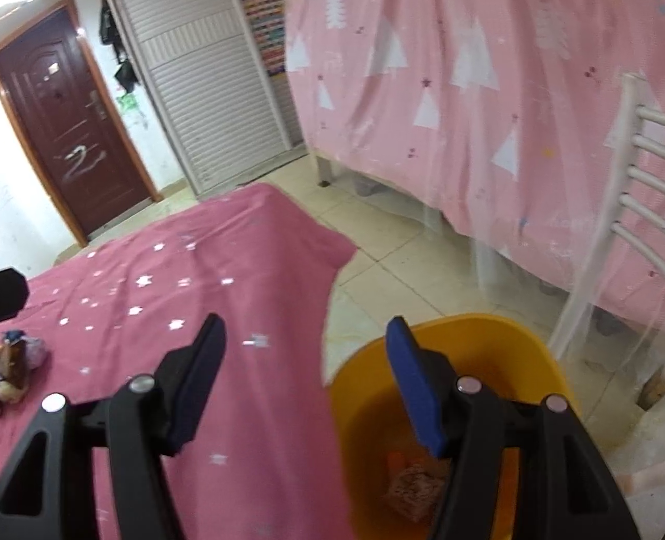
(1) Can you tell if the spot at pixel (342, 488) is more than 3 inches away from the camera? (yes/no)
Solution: Yes.
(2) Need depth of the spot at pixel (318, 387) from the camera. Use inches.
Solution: 6.8
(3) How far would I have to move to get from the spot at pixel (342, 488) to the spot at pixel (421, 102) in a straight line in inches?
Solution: 43.1
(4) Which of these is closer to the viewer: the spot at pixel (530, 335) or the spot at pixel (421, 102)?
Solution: spot at pixel (530, 335)
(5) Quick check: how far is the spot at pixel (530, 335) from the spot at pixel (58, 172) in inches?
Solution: 119.5
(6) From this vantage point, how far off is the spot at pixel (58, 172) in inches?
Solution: 72.4
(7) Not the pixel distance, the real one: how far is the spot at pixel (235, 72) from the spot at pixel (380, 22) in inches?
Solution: 49.7
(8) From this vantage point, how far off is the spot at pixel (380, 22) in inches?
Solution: 34.0
